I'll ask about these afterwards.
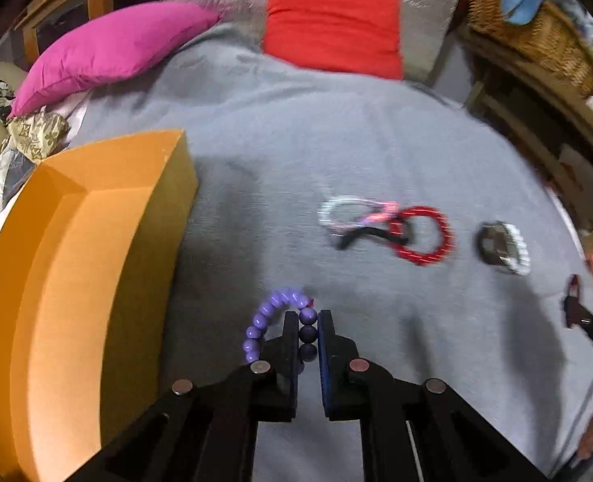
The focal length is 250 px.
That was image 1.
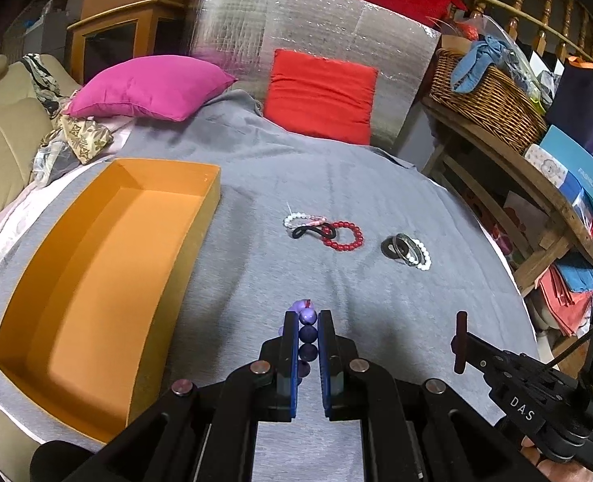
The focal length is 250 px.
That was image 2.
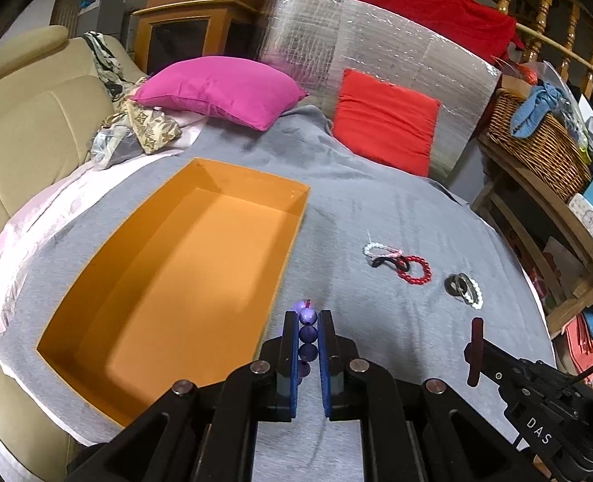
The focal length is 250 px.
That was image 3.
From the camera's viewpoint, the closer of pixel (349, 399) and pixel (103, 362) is pixel (349, 399).
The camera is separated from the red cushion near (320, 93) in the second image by 785 millimetres.
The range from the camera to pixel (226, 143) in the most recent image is 550 millimetres.
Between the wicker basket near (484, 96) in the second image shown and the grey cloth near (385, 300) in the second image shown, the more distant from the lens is the wicker basket.
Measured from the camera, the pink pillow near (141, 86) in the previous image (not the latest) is 386 millimetres away.
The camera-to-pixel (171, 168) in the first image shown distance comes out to 152 millimetres.
